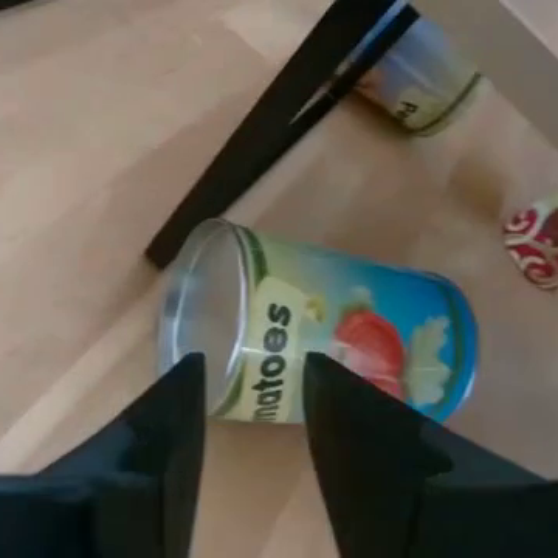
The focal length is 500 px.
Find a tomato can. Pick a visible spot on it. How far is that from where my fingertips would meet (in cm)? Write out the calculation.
Where the fingertips would meet: pixel (252, 371), depth ~ 11.0 cm
Tomato can: pixel (327, 337), depth ~ 14.3 cm
Forward = object depth - fingertip depth = 14.3 - 11.0 = 3.3 cm
Right of the fingertips ~ 2.5 cm
Down from the fingertips ~ -0.4 cm
Straight-line distance = sqrt(forward**2 + right**2 + down**2) = sqrt(3.3**2 + 2.5**2 + (-0.4)**2) = 4.2 cm
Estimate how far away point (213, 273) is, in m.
0.158
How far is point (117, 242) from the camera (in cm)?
21.4
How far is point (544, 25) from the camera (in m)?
0.098
